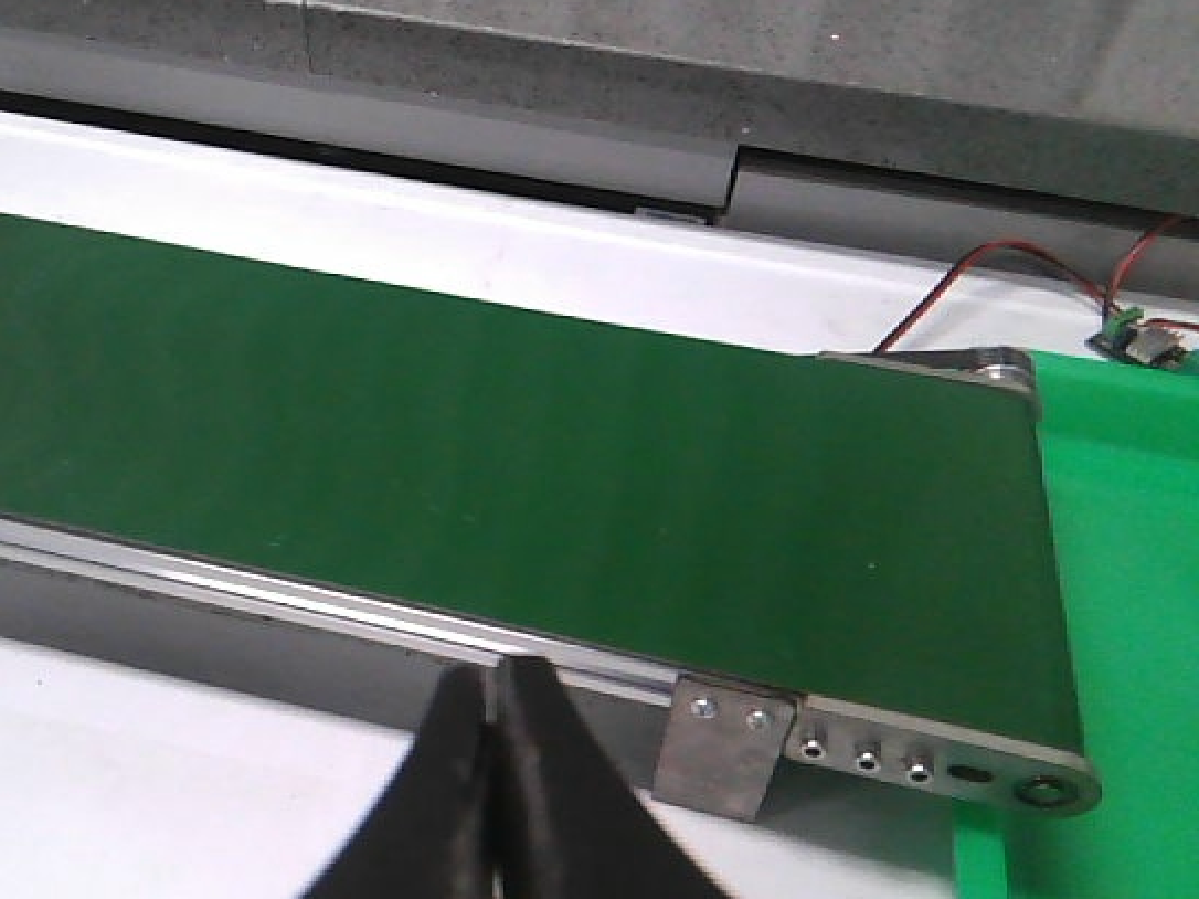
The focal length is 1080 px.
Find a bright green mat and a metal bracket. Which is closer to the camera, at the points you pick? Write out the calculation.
Bright green mat: pixel (1113, 520), depth ≈ 44.6 cm
Metal bracket: pixel (725, 745), depth ≈ 32.2 cm
Depths: 32.2 < 44.6
Answer: metal bracket
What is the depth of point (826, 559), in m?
0.339
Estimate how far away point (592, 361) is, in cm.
40.2
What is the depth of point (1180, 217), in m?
0.526
